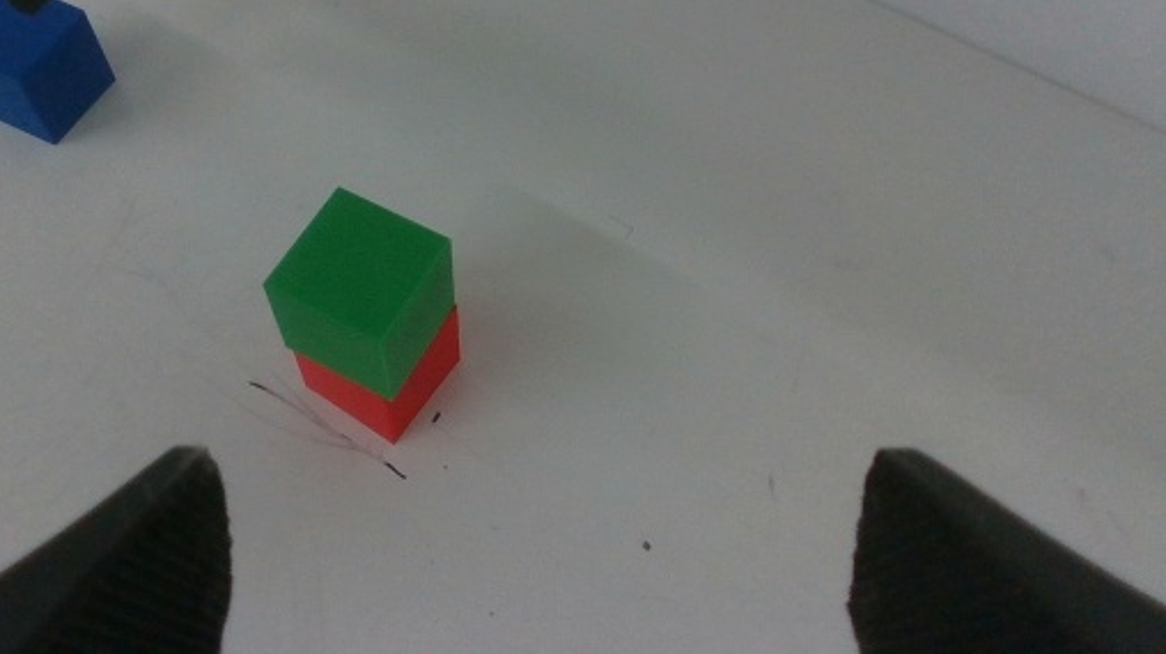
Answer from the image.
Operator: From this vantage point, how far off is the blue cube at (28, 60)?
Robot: around 51.0 cm
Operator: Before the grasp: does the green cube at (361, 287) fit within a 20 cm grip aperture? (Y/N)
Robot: Y
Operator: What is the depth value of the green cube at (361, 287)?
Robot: around 38.0 cm
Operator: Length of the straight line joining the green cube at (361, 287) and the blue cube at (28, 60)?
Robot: around 24.4 cm
